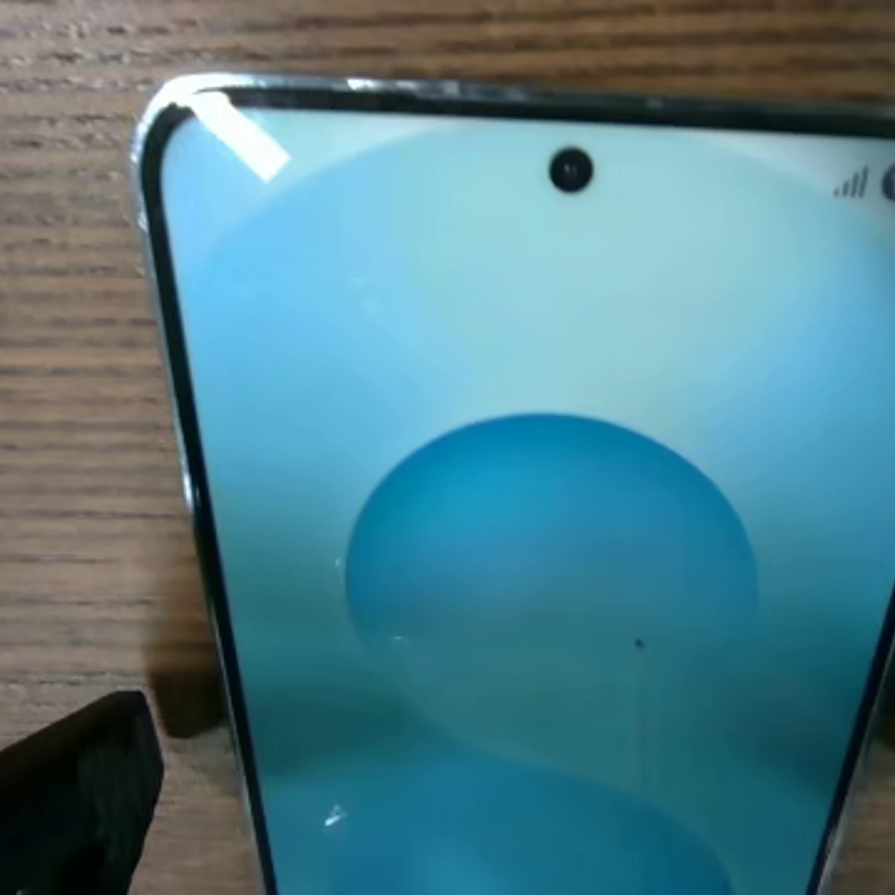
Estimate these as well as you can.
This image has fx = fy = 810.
- side shift to align with the phone seen at (573,326): 0.1 in right
- depth at the phone seen at (573,326): 2.8 in
